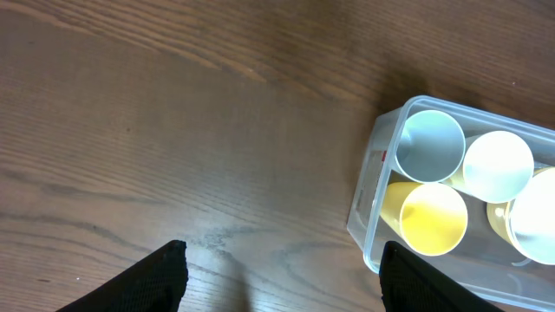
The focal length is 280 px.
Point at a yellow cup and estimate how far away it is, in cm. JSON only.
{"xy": [425, 213], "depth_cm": 32.3}
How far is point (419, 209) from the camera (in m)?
0.33
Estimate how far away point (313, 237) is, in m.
0.38
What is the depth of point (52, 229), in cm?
34.9
